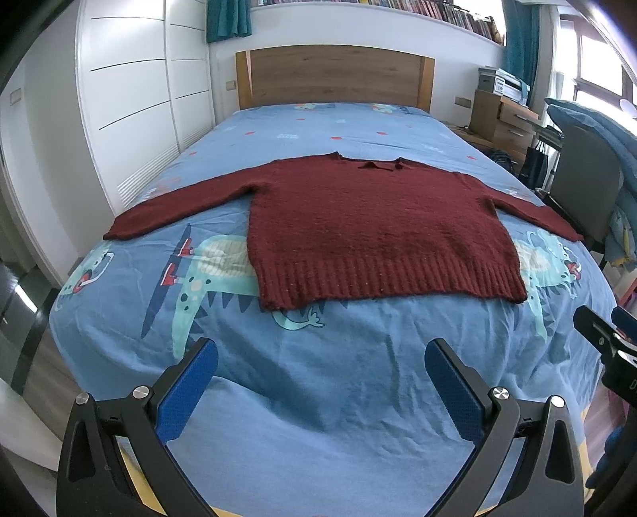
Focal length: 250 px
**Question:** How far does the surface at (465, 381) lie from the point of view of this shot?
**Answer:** 7.2 centimetres

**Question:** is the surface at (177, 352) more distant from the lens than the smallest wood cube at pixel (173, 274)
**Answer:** smallest wood cube not visible

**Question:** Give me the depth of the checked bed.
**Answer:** not in the image

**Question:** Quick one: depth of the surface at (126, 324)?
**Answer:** 23.0 centimetres

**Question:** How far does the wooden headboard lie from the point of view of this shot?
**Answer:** 139.8 centimetres

